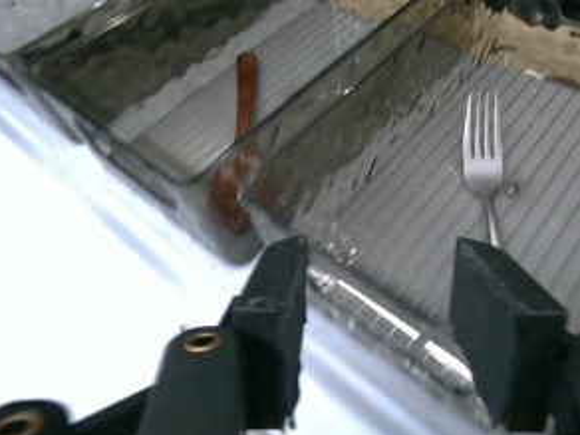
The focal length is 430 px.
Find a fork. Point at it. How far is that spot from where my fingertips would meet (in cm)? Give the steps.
Where the fingertips would meet: pixel (371, 263), depth ~ 11.2 cm
Fork: pixel (481, 144), depth ~ 27.8 cm
Forward = object depth - fingertip depth = 27.8 - 11.2 = 16.6 cm
Right of the fingertips ~ 8.4 cm
Down from the fingertips ~ -6.7 cm
Distance = sqrt(forward**2 + right**2 + down**2) = sqrt(16.6**2 + 8.4**2 + (-6.7)**2) = 19.8 cm
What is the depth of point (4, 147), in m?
0.34
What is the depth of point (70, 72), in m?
0.28
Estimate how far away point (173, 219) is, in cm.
26.7
